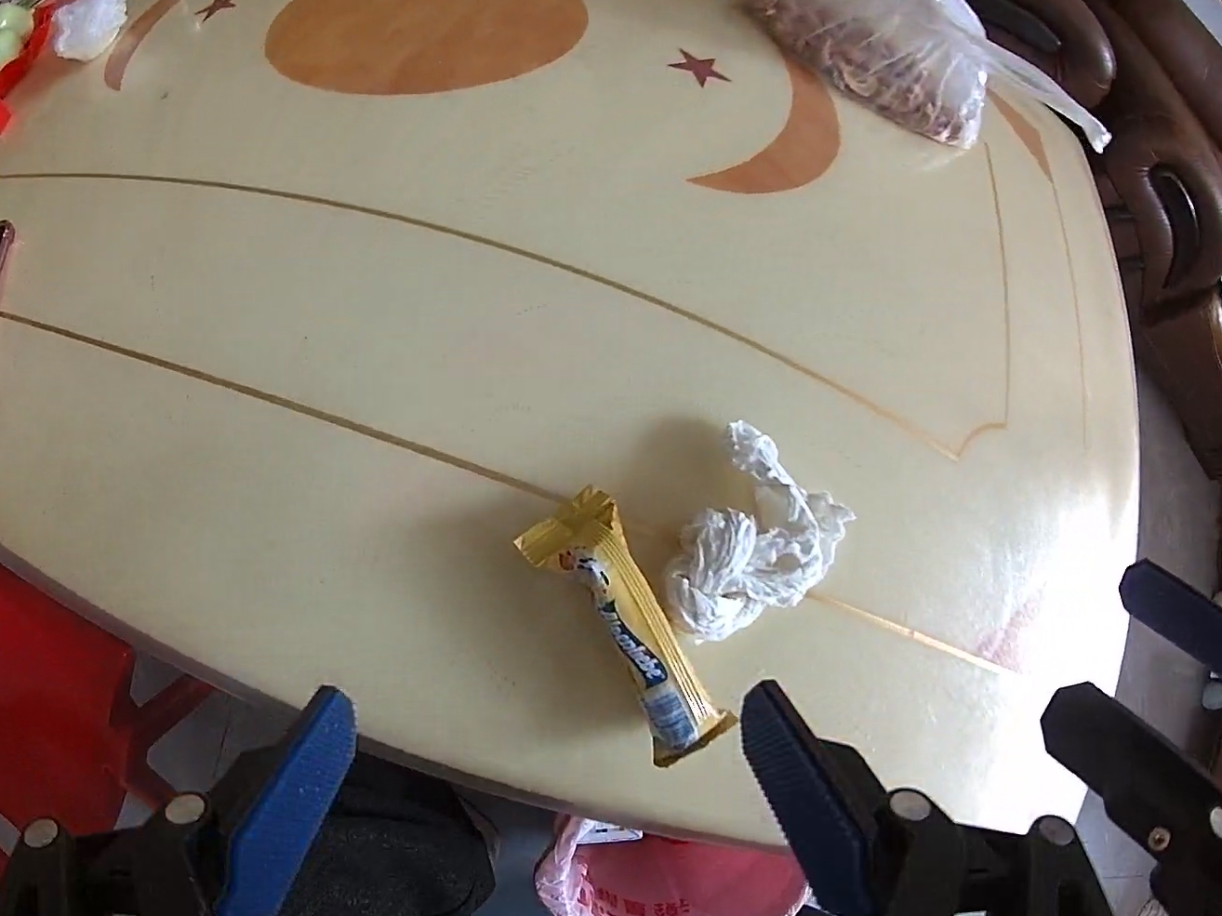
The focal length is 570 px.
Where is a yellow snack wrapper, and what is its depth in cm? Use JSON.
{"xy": [580, 543], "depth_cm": 19.9}
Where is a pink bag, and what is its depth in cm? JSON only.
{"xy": [663, 908], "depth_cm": 50.0}
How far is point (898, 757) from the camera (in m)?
0.237
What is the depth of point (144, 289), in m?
0.210
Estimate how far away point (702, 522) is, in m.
0.203
